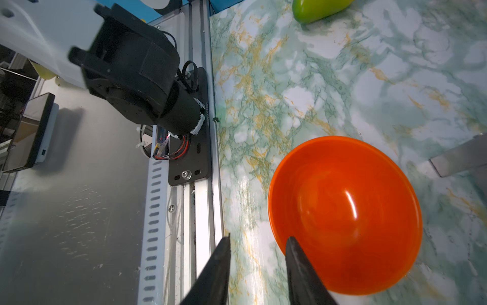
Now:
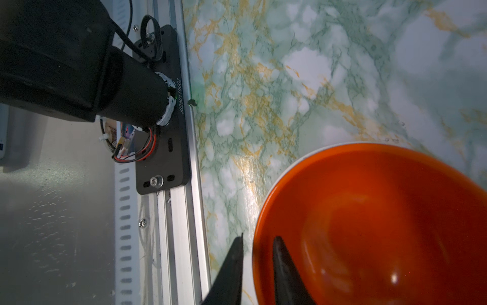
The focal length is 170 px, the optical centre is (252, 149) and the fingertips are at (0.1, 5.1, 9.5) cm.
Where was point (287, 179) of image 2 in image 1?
[285, 160]
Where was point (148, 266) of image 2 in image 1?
[173, 243]
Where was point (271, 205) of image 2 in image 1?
[275, 180]
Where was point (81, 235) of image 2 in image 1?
[112, 223]
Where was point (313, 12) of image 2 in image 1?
[302, 65]
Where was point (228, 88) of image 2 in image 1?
[243, 110]
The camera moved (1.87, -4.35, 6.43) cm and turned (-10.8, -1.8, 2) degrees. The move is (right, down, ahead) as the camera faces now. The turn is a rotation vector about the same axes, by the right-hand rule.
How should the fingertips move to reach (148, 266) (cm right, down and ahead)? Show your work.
Match in image 1: (173, 243)
Lens distortion: small
With the camera's turn undone = (173, 243) rotated by (10.8, 1.8, -2) degrees = (188, 206)
Disparity in y = 206 - 266 = -60 px
Pixels from centre = 206 - 149 = 57 px
Depth = (focal length * move down - pixels from centre * move ahead) / disparity = (170 * (-4.35) - 57 * 6.43) / (-60) = (-739.5 - 366.51) / (-60) = -1106.01 / (-60) = 18.4 cm
Right of the camera: about -11.3 cm
Down from the camera: about 11.7 cm
From the fingertips = (right, down, depth) - fingertips = (-11.3, 11.7, 18.4) - (0.1, 5.1, 9.5) = (-11.4, 6.6, 8.9) cm
Would the fingertips close on that exact spot? no
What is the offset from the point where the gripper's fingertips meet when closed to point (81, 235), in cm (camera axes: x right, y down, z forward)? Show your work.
Match in image 1: (112, 223)
Lens distortion: small
With the camera's turn undone = (112, 223) rotated by (10.8, 1.8, -2) degrees = (131, 190)
Disparity in x = 131 - 81 = 50 px
Pixels from centre = 131 - 252 = -121 px
Depth = (focal length * move right - pixels from centre * move ahead) / disparity = (170 * 1.87 - (-121) * 6.43) / 50 = (317.9 - (-778.03)) / 50 = 1095.93 / 50 = 21.9 cm
Right of the camera: about -22.2 cm
Down from the camera: about 10.4 cm
From the fingertips = (right, down, depth) - fingertips = (-22.2, 10.4, 21.9) - (0.1, 5.1, 9.5) = (-22.3, 5.3, 12.4) cm
Would the fingertips close on that exact spot? no
